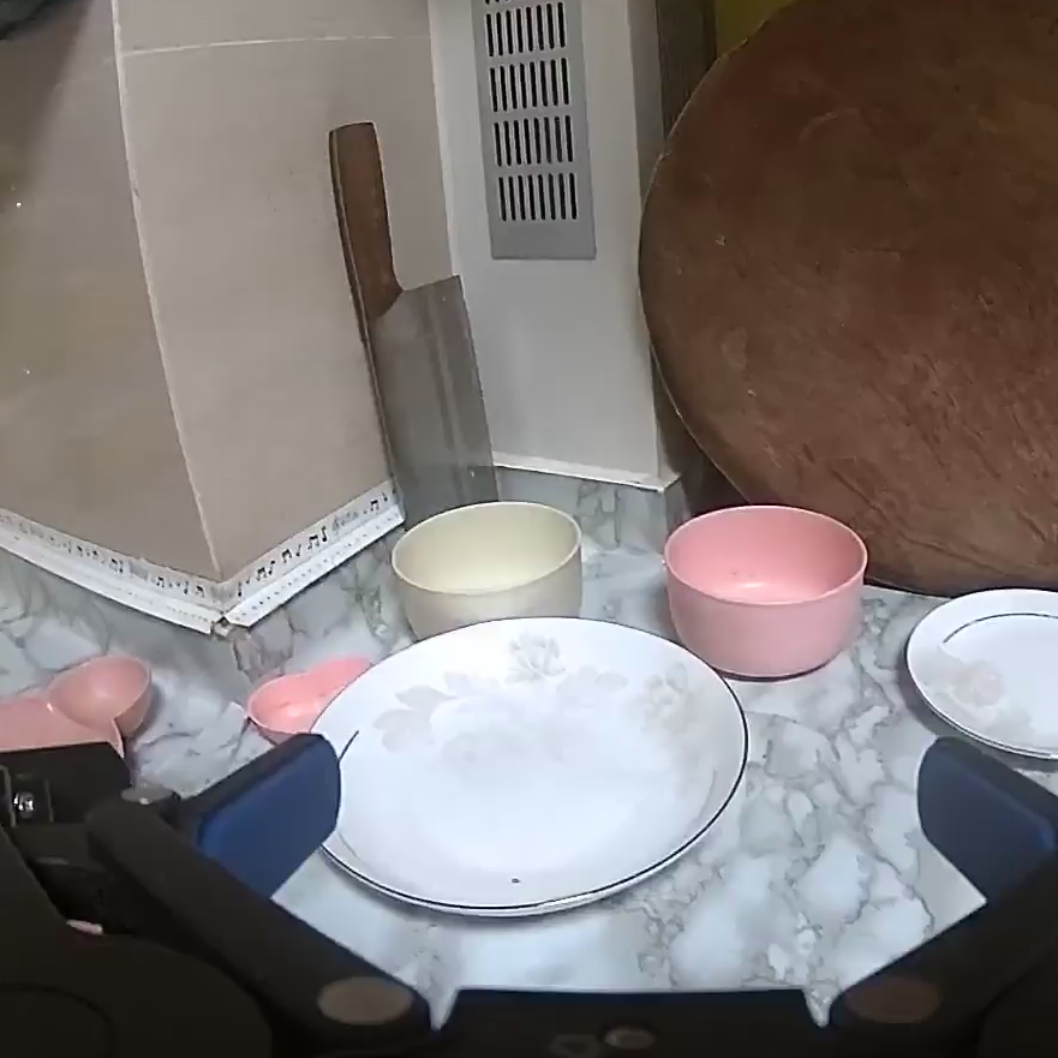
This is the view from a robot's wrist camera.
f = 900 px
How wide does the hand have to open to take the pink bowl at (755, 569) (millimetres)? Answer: 102mm.
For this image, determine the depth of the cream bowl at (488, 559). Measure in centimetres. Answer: 56.6cm.
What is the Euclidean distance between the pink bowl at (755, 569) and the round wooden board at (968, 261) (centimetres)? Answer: 22.5cm.
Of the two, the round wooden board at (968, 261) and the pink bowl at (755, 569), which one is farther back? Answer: The pink bowl.
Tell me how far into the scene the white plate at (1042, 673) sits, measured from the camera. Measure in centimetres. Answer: 45.9cm.
